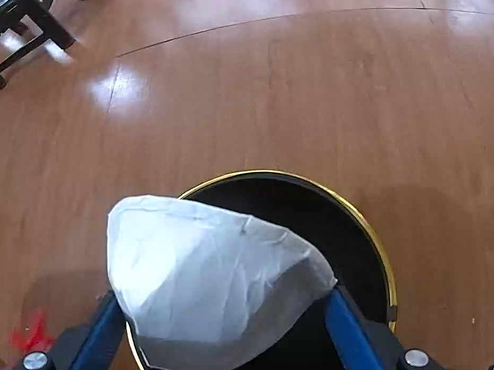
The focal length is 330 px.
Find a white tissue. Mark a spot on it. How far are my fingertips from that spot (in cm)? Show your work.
Where the fingertips would meet: pixel (229, 301), depth ≈ 12.9 cm
White tissue: pixel (208, 284), depth ≈ 9.1 cm
Ahead = object depth − fingertip depth = 9.1 − 12.9 = -3.8 cm
Right of the fingertips ≈ -0.6 cm
Down from the fingertips ≈ -1.6 cm
Distance = √(ahead² + right² + down²) = √((-3.8)² + (-0.6)² + (-1.6)²) = 4.2 cm
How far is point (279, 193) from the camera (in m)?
0.315
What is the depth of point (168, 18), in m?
0.809
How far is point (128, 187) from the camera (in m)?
0.671
